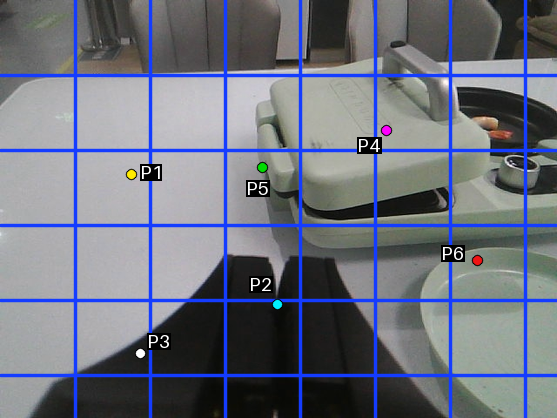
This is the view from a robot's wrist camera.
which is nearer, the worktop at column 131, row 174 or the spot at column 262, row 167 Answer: the spot at column 262, row 167
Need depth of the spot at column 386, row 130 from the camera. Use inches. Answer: 15.4 inches
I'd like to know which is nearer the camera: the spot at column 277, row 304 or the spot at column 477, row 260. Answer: the spot at column 277, row 304
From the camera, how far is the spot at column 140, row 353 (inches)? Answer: 2.8 inches
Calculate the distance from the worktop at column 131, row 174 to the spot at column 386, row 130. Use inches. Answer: 12.8 inches
